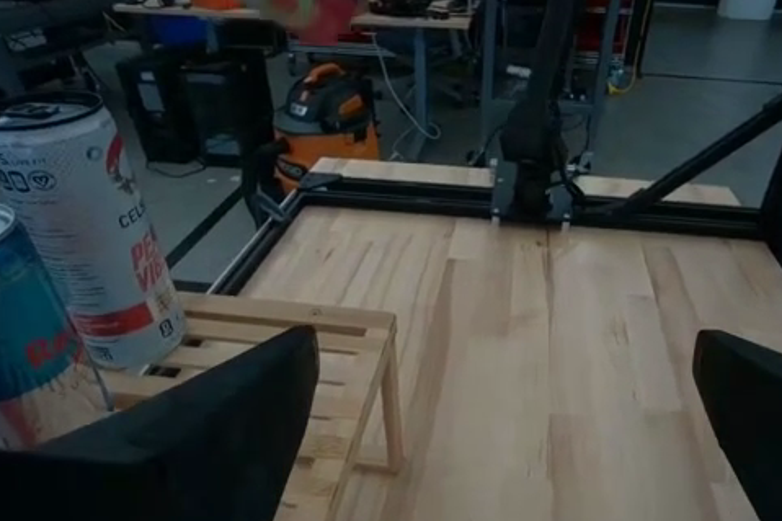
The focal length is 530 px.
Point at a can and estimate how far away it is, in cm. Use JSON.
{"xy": [49, 144], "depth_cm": 24.7}
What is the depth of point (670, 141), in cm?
346.7
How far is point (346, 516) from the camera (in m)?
0.429
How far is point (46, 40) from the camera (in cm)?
314.5
